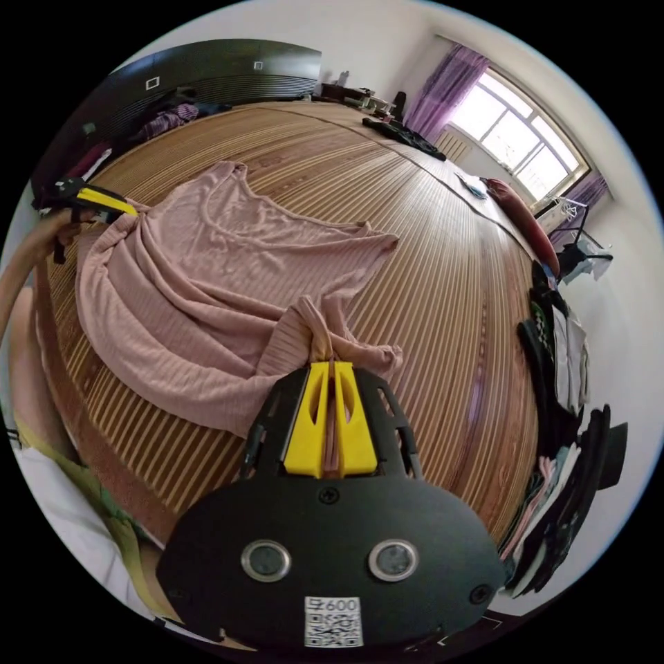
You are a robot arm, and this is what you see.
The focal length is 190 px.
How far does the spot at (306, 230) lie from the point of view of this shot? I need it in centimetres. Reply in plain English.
The estimated depth of the spot at (306, 230) from the camera is 26.2 centimetres.
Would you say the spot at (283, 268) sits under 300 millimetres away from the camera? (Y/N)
Y
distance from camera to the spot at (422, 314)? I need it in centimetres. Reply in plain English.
The spot at (422, 314) sits 28.3 centimetres from the camera.
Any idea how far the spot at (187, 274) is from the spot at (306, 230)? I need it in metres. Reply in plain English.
From the spot at (187, 274) to the spot at (306, 230) it is 0.176 metres.
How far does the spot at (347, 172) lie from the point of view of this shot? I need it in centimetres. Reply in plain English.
Seen from the camera, the spot at (347, 172) lies at a depth of 37.1 centimetres.
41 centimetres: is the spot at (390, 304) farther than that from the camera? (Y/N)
N
